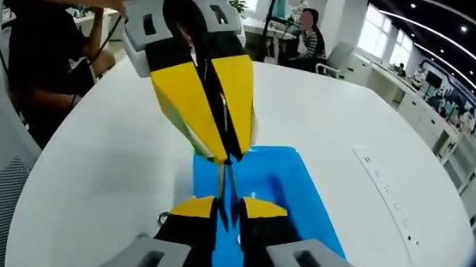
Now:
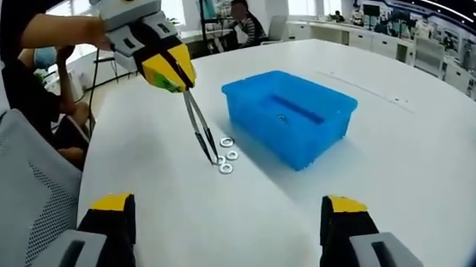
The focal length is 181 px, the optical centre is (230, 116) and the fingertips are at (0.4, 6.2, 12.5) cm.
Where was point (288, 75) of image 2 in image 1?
[300, 162]
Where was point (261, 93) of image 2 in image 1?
[262, 170]
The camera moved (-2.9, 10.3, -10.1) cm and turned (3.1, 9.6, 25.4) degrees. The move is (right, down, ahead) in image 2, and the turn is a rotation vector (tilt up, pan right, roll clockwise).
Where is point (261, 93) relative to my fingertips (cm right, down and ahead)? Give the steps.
Same point in image 1: (262, 170)
Lens distortion: small
With the camera's turn undone = (262, 170) rotated by (-3.1, -9.6, -25.4) degrees = (254, 167)
Parallax in y = 167 − 93 = 74 px
Pixels from centre = 167 − 116 = 51 px
Depth = (focal length × move down − pixels from centre × move ahead) / parallax = (181 × 10.3 − 51 × (-10.1)) / 74 = (1864.3 − (-515.1)) / 74 = 2379.4 / 74 = 32.2 cm
Right of the camera = (x − centre x) × depth / focal length = (261 − 230) × 32.2 / 181 = 5.5 cm
Down from the camera = (y − centre y) × depth / focal length = (93 − 116) × 32.2 / 181 = -4.1 cm
Offset = (right, down, depth) − fingertips = (5.5, -4.1, 32.2) − (0.4, 6.2, 12.5) = (5.1, -10.3, 19.7) cm
Between the fingers? no
